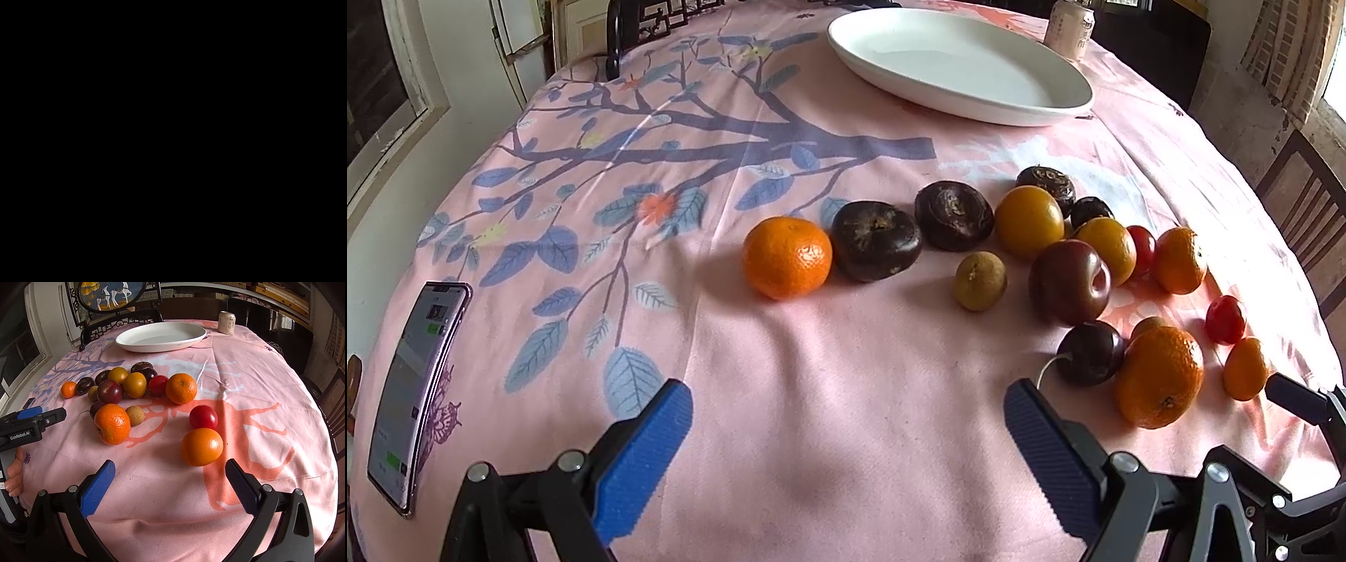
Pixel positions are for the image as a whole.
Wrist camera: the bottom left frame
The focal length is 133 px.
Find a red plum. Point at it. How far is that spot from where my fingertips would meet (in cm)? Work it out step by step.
Where the fingertips would meet: pixel (171, 459), depth ~ 12.9 cm
Red plum: pixel (203, 417), depth ~ 13.3 cm
Forward = object depth - fingertip depth = 13.3 - 12.9 = 0.4 cm
Right of the fingertips ~ 3.2 cm
Down from the fingertips ~ -4.2 cm
Distance = sqrt(forward**2 + right**2 + down**2) = sqrt(0.4**2 + 3.2**2 + (-4.2)**2) = 5.3 cm
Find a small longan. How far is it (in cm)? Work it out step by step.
Pixel: (135, 415)
Opposite edges: (132, 405), (139, 424)
Span in the image = sqrt((139 - 132)**2 + (424 - 405)**2) = 20 px
True span ~ 2.4 cm
Distance from the camera = focal length * true span / span in the image = 133 * 2.4 / 20 = 16.0 cm
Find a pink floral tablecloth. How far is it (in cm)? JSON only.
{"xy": [248, 372], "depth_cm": 21.6}
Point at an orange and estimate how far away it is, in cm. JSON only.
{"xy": [202, 446], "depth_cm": 10.8}
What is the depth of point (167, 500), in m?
0.107
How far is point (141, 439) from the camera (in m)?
0.151
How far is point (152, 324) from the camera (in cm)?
38.0
